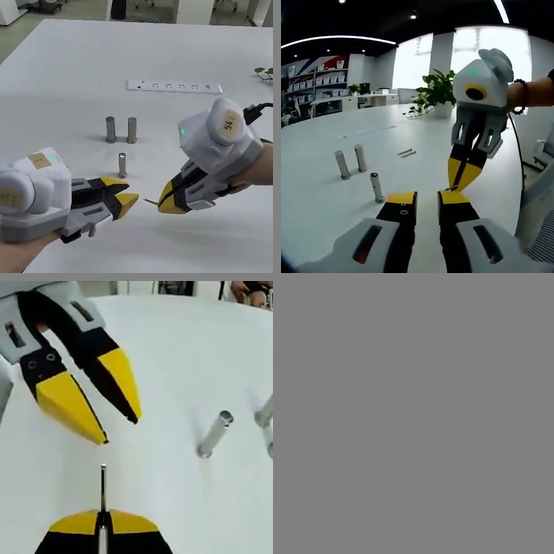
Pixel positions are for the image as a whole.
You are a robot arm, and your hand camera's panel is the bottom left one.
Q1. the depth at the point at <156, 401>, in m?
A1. 0.251 m

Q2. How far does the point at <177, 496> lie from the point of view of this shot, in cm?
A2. 18.3 cm

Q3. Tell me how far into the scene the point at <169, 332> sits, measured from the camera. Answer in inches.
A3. 14.0 in

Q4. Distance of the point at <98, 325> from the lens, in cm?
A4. 13.3 cm

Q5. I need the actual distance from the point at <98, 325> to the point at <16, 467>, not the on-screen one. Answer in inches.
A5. 6.6 in

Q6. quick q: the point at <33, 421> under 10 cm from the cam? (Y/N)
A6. N

